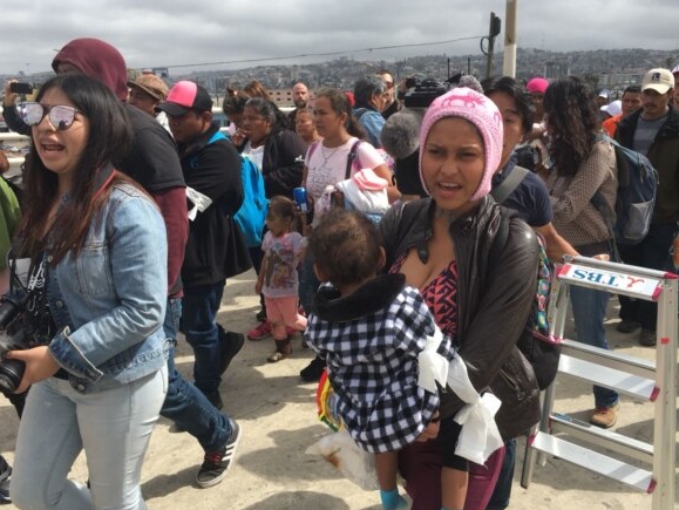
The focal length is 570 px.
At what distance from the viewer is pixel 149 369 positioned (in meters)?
2.06

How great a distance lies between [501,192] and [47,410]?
6.29ft

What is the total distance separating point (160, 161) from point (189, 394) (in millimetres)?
1154

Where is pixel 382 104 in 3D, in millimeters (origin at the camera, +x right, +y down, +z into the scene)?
(468, -1612, 6165)

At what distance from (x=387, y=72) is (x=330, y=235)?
24.9ft

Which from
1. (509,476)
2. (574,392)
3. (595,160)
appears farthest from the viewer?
(574,392)

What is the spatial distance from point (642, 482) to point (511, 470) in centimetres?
52

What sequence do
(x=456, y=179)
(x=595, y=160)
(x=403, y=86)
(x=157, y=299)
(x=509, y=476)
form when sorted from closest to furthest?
(x=456, y=179), (x=157, y=299), (x=509, y=476), (x=595, y=160), (x=403, y=86)

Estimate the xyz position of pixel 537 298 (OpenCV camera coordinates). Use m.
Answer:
(0.63, 0.14, 1.80)

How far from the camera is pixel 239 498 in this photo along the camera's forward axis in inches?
119

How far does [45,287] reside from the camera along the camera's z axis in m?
1.99

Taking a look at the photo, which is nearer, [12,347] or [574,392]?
[12,347]

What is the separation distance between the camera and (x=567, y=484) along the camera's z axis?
2945mm

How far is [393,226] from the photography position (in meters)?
1.99

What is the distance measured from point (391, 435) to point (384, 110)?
219 inches

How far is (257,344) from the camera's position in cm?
505

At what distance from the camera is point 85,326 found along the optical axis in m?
1.88

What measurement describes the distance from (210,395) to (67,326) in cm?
213

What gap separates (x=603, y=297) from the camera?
10.9 ft

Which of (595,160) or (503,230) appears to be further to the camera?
(595,160)

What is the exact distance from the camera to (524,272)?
160cm

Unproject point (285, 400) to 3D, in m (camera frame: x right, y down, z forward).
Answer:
(-0.38, 1.03, 4.05)

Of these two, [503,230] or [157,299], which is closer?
[503,230]
